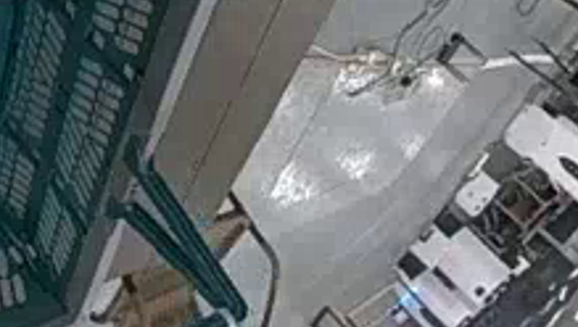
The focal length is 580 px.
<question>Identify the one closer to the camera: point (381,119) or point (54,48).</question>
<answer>Point (54,48).</answer>
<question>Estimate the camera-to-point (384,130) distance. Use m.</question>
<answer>3.55 meters.</answer>
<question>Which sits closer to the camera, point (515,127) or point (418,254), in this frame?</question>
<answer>Point (515,127).</answer>
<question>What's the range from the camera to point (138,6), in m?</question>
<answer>0.32 meters.</answer>
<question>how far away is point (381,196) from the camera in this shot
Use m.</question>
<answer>4.58 meters.</answer>
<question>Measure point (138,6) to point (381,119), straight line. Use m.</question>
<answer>3.15 meters.</answer>
